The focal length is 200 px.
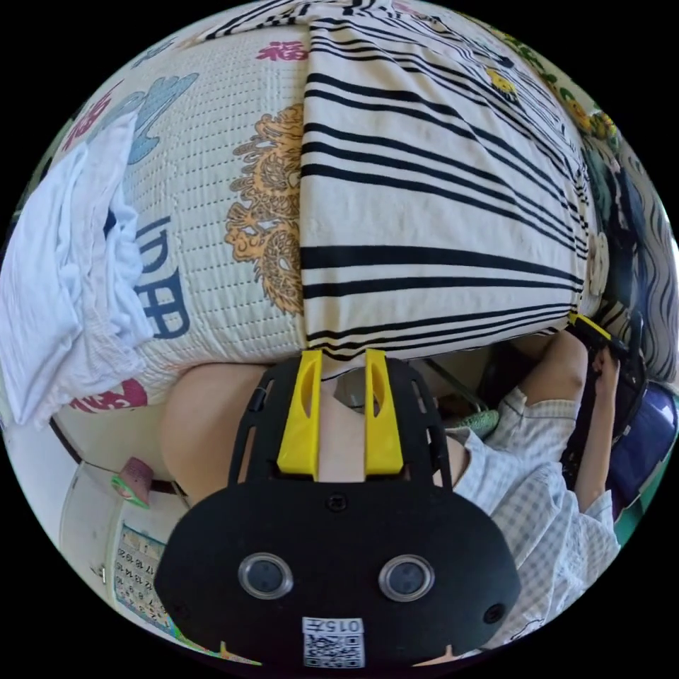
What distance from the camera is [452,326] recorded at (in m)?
0.177

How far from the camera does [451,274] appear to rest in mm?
145

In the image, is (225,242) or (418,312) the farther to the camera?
(418,312)

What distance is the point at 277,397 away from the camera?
0.086 metres

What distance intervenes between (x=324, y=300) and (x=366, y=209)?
0.068 m

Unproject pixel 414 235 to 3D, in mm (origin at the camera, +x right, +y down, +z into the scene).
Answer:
(53, -80, 125)

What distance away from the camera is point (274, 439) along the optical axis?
0.225 ft

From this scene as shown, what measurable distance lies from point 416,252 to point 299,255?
83 mm

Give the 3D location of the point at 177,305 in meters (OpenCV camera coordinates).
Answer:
(-0.110, -0.027, 0.105)

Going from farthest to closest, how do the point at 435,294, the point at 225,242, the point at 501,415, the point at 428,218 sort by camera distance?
the point at 501,415
the point at 435,294
the point at 428,218
the point at 225,242

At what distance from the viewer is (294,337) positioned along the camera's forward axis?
14.6cm

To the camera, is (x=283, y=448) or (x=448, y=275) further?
(x=448, y=275)

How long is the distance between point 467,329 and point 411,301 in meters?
0.090

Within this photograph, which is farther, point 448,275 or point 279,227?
point 448,275

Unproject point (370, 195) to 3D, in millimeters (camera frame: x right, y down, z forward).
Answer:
(19, -99, 108)

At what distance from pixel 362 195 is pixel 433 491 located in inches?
6.07

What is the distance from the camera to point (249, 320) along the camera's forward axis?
0.420 feet

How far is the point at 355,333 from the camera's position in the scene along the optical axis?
15.4cm

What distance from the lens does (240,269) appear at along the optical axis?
0.362 ft

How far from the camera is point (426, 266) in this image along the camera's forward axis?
0.137m

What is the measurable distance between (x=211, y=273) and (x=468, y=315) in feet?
0.723

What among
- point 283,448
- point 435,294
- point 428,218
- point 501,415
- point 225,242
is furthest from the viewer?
point 501,415

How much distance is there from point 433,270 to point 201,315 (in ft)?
0.570
